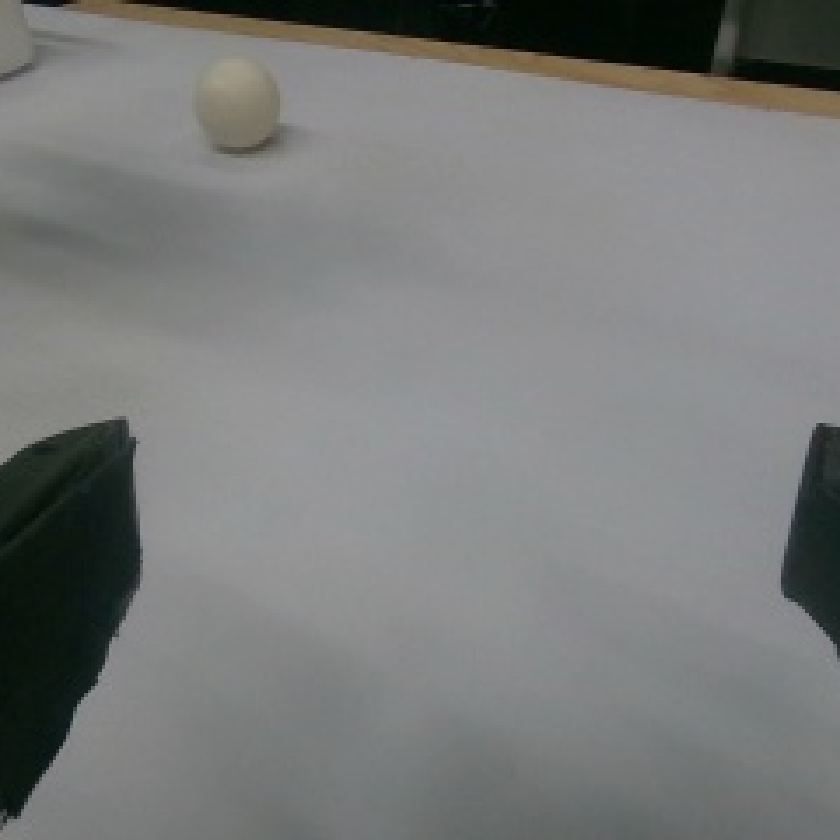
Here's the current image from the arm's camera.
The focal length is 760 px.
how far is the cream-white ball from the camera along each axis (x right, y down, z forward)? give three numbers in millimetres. (-64, -145, 340)
